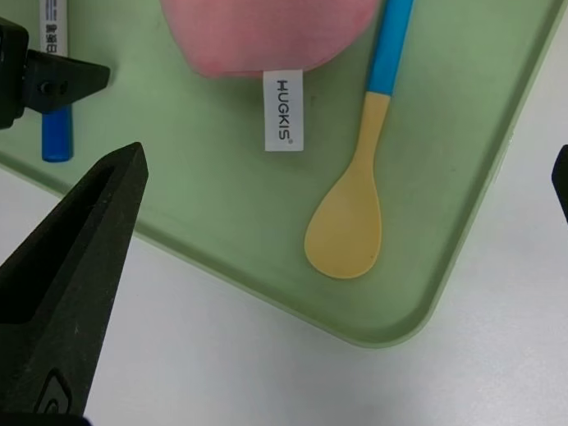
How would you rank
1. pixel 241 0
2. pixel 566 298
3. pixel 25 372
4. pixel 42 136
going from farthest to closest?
pixel 42 136, pixel 566 298, pixel 241 0, pixel 25 372

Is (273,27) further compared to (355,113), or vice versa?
(355,113)

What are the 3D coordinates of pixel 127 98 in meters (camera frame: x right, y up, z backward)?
(-0.097, 0.072, -0.333)

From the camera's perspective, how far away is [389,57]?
0.945 feet

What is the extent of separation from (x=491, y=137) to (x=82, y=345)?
25.8 cm

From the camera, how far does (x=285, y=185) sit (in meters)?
0.310

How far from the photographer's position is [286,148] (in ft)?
0.914

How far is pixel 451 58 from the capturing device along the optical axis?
0.971ft

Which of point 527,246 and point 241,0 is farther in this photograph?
point 527,246

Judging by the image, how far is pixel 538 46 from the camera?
287 millimetres

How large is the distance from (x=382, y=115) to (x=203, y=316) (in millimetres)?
154

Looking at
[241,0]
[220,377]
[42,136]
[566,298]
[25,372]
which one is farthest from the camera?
[42,136]

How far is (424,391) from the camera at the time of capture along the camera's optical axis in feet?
0.947

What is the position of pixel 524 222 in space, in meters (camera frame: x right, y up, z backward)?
(0.131, -0.005, -0.285)

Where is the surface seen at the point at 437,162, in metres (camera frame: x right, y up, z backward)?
(0.086, 0.029, -0.294)

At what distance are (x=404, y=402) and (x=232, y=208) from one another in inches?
5.66

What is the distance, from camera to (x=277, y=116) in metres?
0.274

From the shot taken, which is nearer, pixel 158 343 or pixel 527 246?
pixel 527 246

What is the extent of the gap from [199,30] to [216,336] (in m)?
0.170

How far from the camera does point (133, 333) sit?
323 mm

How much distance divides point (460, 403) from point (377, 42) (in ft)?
0.661

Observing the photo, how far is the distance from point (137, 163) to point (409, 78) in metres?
0.222

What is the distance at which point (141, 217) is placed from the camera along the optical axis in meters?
0.326
